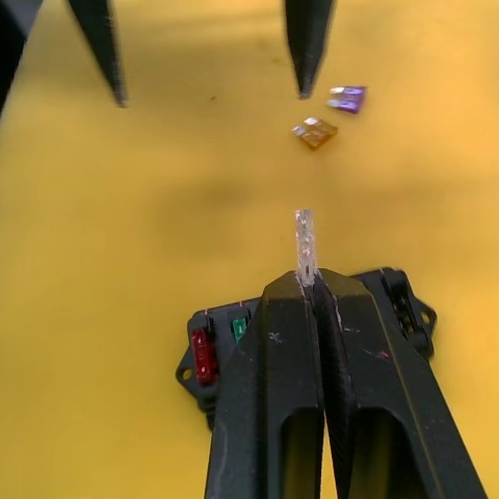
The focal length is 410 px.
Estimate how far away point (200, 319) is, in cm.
15.9
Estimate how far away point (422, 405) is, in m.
0.060
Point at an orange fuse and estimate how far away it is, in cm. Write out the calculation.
Location: (316, 132)
Edge pixels: (303, 142), (325, 120)
Span in pixels = √((325 - 303)² + (142 - 120)²) = 31 px
True span ≈ 1.7 cm
Distance = focal length × true span / span in pixels = 410 × 1.7 / 31 = 22.5 cm
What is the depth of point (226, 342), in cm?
15.5
